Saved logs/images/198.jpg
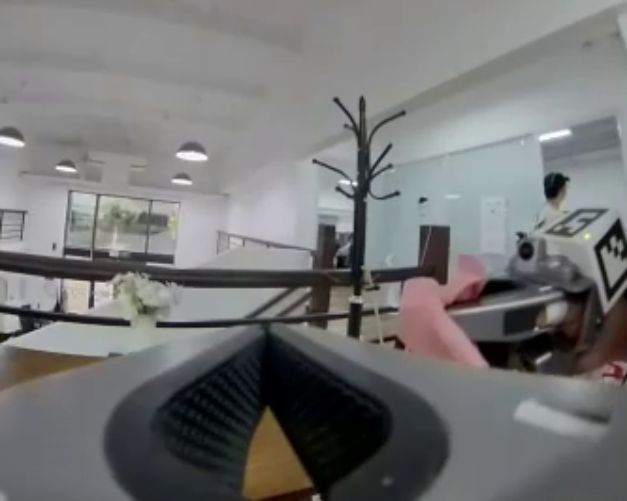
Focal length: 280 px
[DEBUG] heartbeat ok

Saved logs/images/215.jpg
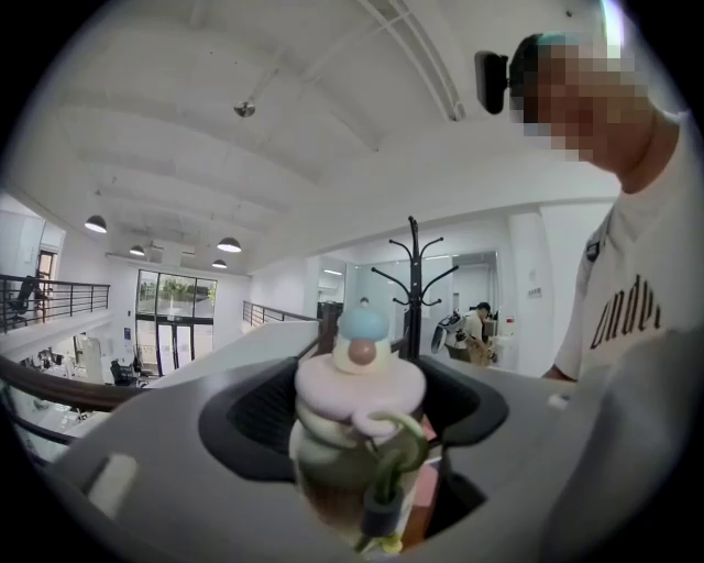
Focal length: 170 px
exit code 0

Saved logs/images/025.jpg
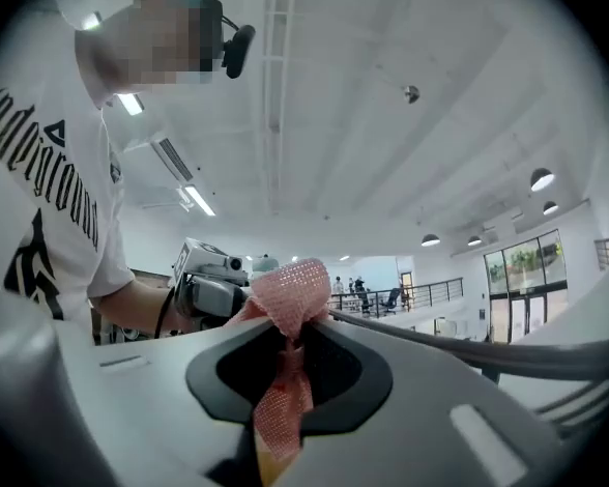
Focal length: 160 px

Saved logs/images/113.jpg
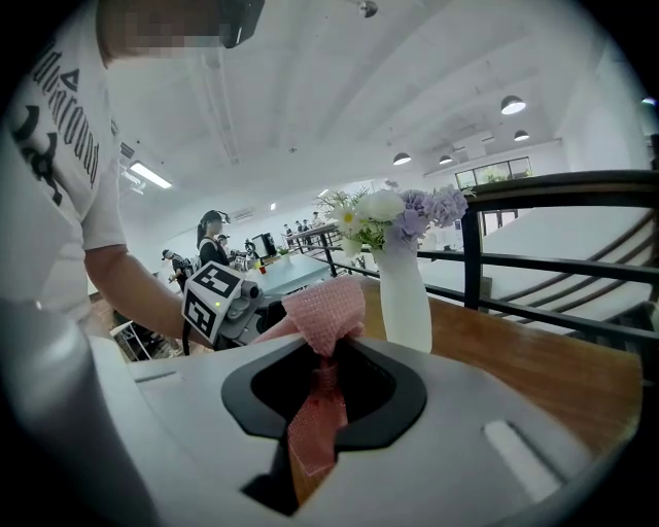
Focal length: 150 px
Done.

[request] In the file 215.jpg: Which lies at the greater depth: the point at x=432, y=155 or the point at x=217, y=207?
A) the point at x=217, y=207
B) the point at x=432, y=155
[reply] A
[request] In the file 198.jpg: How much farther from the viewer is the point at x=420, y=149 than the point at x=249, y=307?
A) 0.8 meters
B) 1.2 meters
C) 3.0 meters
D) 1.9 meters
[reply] B
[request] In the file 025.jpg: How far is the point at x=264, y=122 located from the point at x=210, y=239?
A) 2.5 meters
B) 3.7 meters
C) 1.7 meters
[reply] B
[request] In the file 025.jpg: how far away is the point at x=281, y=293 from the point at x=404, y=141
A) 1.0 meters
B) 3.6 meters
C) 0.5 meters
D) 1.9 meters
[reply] B
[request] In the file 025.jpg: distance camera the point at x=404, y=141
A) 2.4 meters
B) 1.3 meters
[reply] A
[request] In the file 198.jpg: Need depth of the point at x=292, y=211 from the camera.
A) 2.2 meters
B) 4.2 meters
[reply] B
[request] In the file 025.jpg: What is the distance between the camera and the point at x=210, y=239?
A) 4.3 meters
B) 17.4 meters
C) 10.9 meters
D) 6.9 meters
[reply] A
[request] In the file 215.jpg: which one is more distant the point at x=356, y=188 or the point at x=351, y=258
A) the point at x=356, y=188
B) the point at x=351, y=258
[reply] B
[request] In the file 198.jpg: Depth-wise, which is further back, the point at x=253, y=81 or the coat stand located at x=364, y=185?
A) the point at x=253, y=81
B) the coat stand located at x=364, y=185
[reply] A
